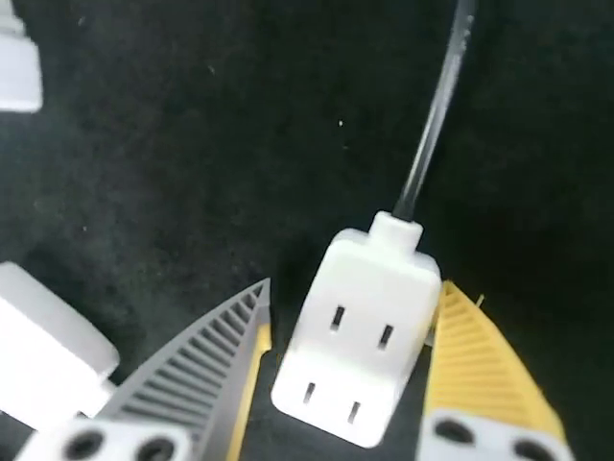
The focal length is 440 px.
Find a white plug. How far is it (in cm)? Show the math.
Location: (361, 330)
Edge pixels: (319, 428), (406, 223)
Apparent size = √((406 − 319)² + (428 − 223)²) = 223 px
Actual size ≈ 5.4 cm
Distance from the camera = focal length × actual size ÷ apparent size = 440 × 5.4 ÷ 223 = 10.7 cm
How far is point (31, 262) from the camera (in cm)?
15.1
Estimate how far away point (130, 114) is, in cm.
13.3
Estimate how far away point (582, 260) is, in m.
0.111
